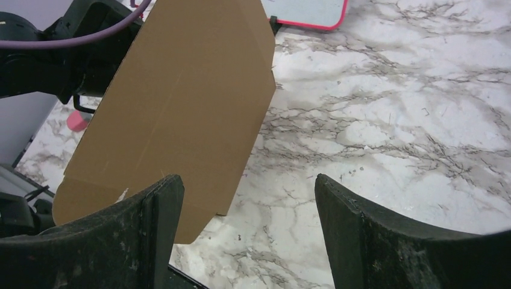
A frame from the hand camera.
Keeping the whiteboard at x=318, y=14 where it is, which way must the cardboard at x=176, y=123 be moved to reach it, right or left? right
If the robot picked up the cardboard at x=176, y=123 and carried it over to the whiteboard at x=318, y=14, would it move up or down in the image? up
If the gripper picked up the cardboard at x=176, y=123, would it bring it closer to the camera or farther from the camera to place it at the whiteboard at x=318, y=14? farther
